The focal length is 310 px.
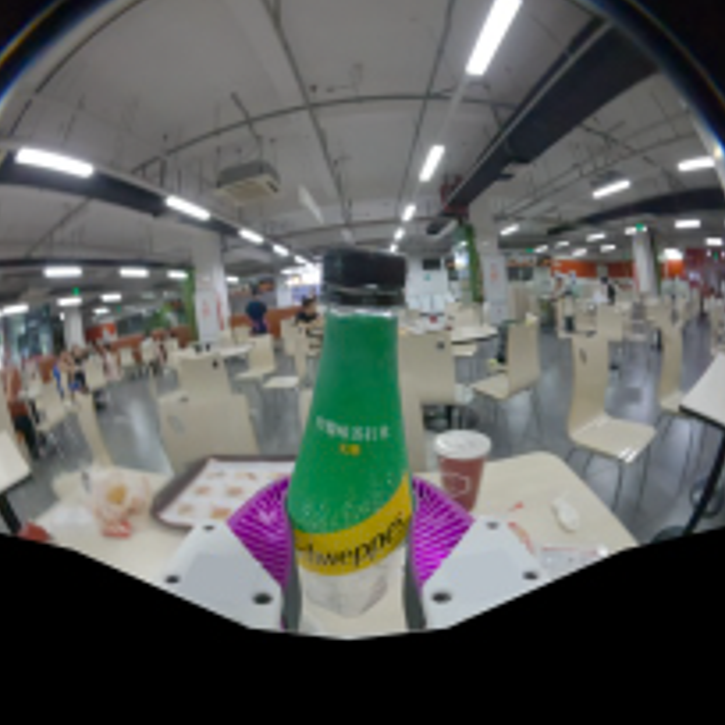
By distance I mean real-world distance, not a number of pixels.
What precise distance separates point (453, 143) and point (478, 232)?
241.0 centimetres

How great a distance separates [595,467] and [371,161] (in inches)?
198.14

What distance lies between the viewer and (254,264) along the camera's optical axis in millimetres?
7316

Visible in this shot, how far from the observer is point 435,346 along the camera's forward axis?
5.879ft

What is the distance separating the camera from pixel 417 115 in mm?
2955

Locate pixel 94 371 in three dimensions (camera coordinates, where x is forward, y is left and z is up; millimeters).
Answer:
(3291, 3976, -156)

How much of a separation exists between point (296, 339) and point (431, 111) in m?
3.40

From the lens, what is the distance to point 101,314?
564.4cm

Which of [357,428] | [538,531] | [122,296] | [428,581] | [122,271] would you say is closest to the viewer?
[428,581]

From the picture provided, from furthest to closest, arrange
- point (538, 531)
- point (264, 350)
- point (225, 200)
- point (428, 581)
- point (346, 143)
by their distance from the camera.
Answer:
point (225, 200), point (346, 143), point (264, 350), point (538, 531), point (428, 581)

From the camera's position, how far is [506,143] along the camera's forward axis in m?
2.74

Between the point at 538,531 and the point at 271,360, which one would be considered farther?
the point at 271,360

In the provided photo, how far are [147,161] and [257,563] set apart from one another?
15.517 feet

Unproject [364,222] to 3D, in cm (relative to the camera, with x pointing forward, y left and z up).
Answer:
(709.1, -6.6, 344.2)

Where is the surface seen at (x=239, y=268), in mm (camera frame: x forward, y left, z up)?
(7239, 3115, 2403)

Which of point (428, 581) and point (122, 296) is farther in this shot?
point (122, 296)

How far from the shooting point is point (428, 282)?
24.108ft

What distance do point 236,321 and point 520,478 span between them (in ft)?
24.66

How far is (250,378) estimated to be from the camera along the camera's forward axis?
3057 millimetres

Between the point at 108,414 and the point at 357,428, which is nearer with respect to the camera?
the point at 357,428

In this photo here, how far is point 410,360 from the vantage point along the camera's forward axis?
185.4 cm

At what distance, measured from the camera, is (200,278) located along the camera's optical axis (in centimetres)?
624.1

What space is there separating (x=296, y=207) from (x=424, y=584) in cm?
680.3
